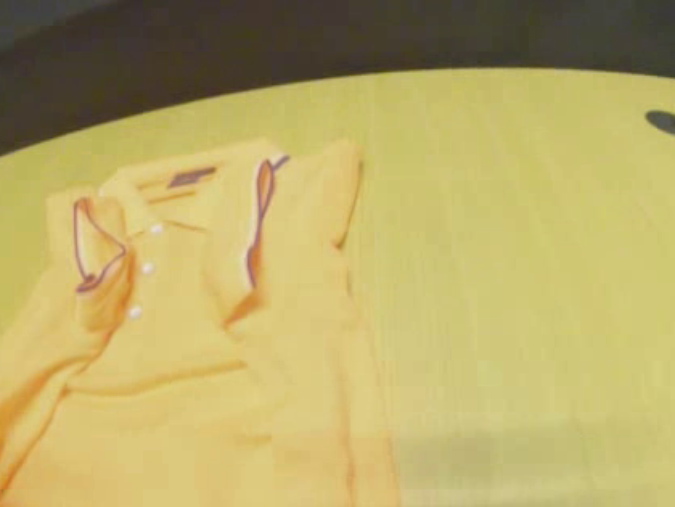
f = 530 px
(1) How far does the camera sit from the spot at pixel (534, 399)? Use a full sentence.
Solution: From where the picture was taken, the spot at pixel (534, 399) is about 22.9 centimeters away.
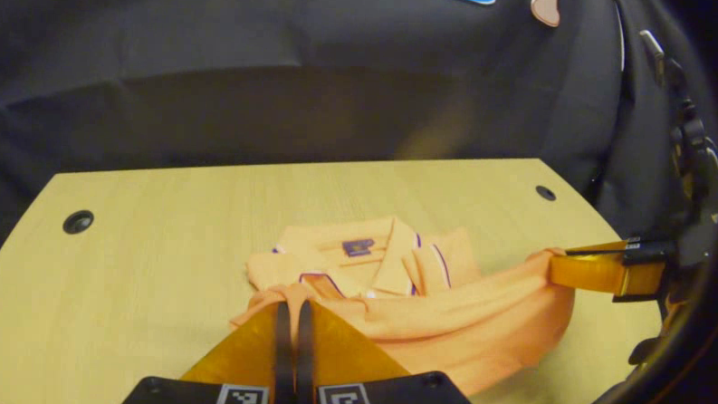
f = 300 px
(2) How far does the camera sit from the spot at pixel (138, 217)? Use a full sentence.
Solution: From where the picture was taken, the spot at pixel (138, 217) is about 31.8 centimeters away.
